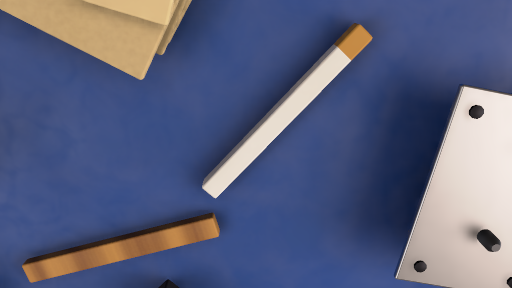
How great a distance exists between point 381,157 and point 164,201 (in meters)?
0.193

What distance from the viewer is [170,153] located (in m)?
0.378

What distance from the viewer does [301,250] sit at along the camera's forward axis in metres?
0.409

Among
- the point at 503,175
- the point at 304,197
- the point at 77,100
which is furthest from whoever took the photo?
the point at 304,197

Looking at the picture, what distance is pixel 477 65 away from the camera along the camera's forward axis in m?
0.356

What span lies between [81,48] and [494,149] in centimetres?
30.8

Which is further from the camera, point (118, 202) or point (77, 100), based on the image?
point (118, 202)

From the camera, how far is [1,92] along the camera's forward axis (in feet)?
1.182

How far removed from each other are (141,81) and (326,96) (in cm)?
15.1

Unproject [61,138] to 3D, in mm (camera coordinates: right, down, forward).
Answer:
(-163, -5, 373)

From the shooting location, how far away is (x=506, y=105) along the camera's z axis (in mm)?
319

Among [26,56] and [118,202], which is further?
[118,202]

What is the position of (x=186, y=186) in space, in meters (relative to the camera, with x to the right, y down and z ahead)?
(-0.061, 0.037, 0.388)

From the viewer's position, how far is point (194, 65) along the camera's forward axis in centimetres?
35.4

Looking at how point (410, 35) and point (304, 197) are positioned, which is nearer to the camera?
point (410, 35)

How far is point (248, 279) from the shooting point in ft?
1.372

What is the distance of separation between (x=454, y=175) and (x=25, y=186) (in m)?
0.354

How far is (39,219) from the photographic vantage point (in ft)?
1.302

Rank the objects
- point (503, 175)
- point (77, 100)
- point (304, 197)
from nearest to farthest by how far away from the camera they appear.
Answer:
point (503, 175) → point (77, 100) → point (304, 197)

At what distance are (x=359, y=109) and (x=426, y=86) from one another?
0.185 ft

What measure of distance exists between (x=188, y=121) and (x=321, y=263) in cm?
18.0

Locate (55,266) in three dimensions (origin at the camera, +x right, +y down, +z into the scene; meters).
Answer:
(-0.180, 0.110, 0.398)

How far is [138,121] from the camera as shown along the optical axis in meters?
0.369
